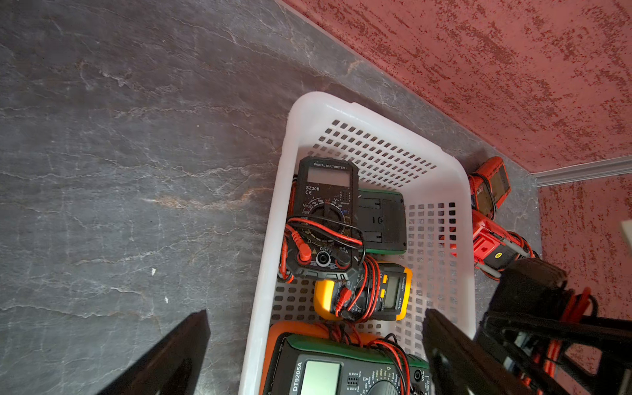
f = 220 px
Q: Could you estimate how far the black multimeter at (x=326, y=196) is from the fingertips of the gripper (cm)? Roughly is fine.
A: 14 centimetres
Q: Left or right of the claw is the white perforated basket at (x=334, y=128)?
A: Right
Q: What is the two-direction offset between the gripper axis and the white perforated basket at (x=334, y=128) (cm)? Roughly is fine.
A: 2 centimetres right, then 4 centimetres up
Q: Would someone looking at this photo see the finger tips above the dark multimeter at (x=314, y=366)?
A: Yes
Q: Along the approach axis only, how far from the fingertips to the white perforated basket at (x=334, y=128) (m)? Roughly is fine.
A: 0.18 metres
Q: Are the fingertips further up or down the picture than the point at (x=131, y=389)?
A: Up
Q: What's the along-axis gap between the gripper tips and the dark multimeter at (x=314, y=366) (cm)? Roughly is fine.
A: 5 centimetres
